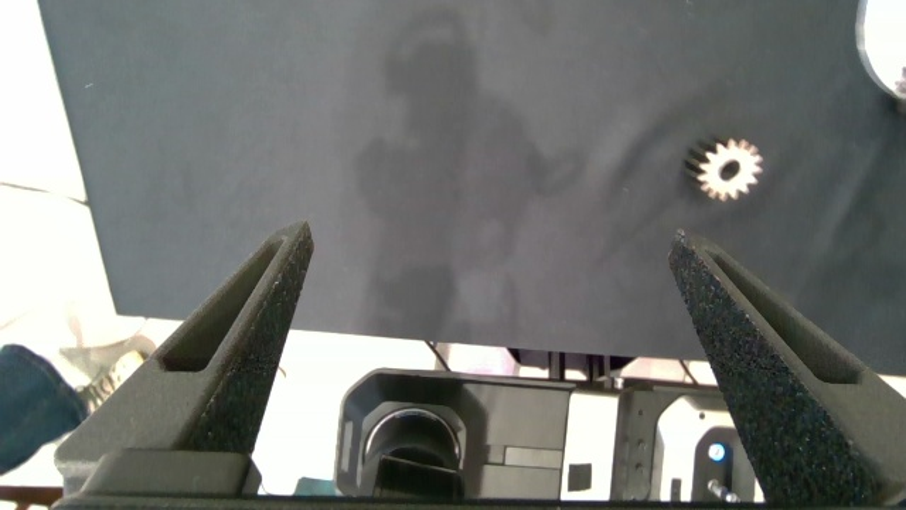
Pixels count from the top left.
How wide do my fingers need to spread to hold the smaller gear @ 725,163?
0.044 m
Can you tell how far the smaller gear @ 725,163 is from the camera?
0.324 m
